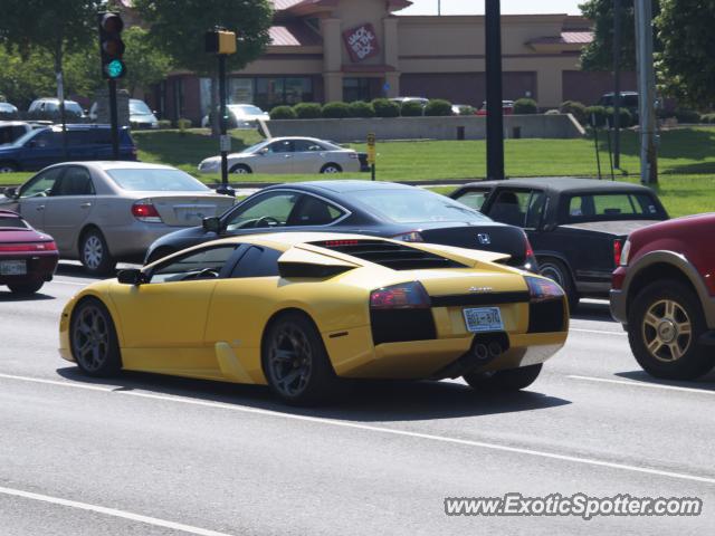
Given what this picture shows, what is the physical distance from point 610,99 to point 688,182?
36.5m

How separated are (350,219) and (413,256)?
13.7 feet

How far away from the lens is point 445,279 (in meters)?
10.4

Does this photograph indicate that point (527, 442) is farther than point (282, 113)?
No

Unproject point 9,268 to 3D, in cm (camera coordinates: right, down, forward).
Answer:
(-439, 1, 1881)

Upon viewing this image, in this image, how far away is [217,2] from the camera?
62.5 metres

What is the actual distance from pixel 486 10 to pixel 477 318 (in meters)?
14.0

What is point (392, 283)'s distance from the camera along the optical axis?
10.2 m

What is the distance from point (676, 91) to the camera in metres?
50.8

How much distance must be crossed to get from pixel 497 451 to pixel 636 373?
13.0ft

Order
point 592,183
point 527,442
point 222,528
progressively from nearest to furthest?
point 222,528 → point 527,442 → point 592,183

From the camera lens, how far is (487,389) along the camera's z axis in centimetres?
1152

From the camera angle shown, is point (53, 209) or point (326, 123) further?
point (326, 123)

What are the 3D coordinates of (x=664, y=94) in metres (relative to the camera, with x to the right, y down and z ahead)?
(10.72, -6.07, 52.16)

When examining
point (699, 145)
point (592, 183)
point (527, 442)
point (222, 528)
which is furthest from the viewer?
point (699, 145)

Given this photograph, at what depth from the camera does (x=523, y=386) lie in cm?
1144

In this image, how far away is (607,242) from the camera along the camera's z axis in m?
16.7

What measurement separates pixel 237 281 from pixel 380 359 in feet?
5.07

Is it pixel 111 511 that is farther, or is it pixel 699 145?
pixel 699 145

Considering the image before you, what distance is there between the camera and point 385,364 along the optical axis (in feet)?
33.4

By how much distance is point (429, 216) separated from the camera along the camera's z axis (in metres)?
15.0

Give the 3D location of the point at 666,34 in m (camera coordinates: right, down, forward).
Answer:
(10.39, -7.87, 50.19)

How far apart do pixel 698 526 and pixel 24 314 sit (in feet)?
37.9
